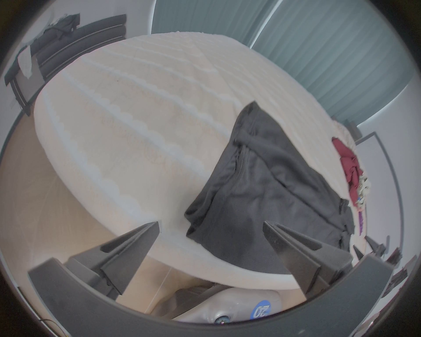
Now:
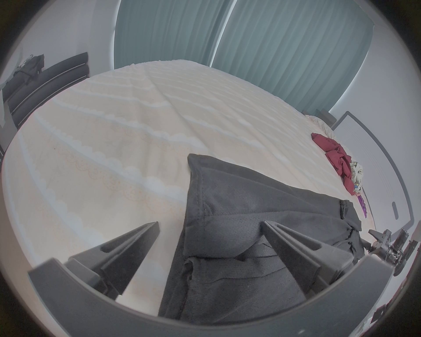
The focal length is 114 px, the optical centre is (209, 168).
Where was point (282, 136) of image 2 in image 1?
[303, 125]
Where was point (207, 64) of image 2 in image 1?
[247, 45]
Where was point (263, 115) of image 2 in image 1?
[291, 103]
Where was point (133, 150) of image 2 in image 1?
[191, 94]
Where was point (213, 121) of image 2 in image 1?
[250, 94]
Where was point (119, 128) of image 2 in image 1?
[178, 78]
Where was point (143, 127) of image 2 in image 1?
[197, 82]
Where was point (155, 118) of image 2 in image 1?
[206, 79]
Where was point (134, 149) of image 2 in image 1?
[192, 94]
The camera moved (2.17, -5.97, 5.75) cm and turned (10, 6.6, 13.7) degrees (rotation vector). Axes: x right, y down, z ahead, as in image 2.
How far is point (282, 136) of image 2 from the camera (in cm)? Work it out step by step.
In image 1: (303, 125)
Lens distortion: too large to triangulate
Estimated depth ~ 31.5 cm
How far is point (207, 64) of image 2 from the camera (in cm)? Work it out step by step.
In image 1: (247, 45)
Lens distortion: too large to triangulate
Estimated depth ~ 108.4 cm
